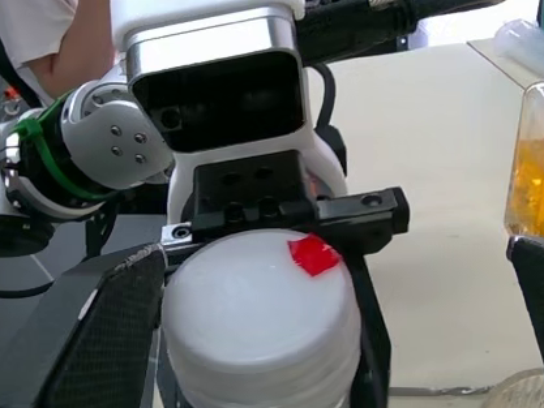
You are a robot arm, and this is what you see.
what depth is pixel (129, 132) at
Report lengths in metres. 0.266 m from the camera.
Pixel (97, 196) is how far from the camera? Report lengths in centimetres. Pixel (97, 196) sits about 29.9 cm away.
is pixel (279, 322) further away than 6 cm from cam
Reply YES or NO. YES
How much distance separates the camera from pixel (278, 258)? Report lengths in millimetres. That's 100 mm.
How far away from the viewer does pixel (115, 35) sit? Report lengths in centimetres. 11.8 cm.
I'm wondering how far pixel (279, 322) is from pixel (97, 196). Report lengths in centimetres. Approximately 23.7 cm.
